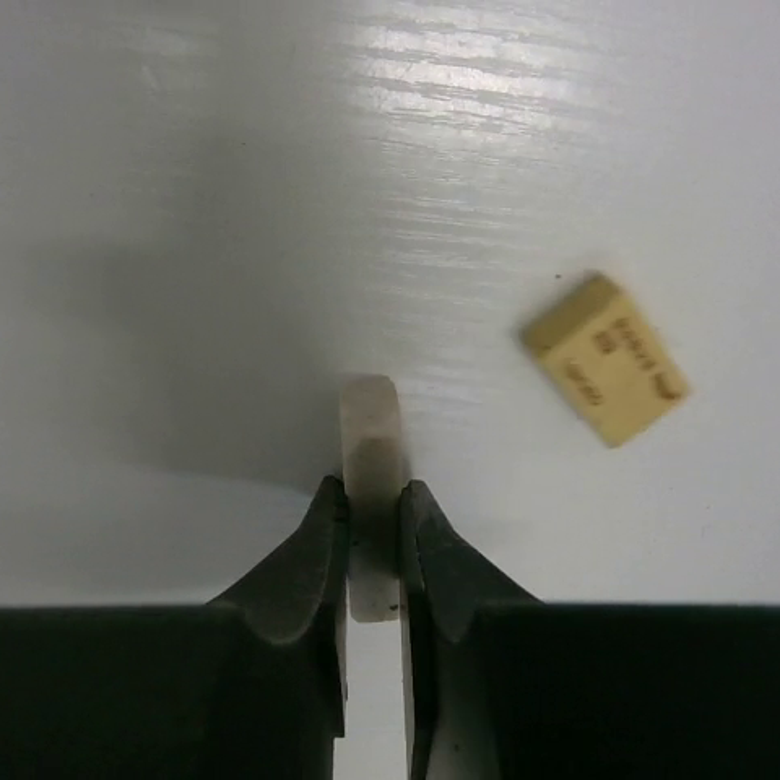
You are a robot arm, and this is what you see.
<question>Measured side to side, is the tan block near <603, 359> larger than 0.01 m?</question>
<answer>yes</answer>
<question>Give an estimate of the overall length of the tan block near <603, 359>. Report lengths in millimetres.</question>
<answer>35 mm or so.</answer>
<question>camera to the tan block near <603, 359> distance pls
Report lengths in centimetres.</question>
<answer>The depth is 13.1 cm.</answer>
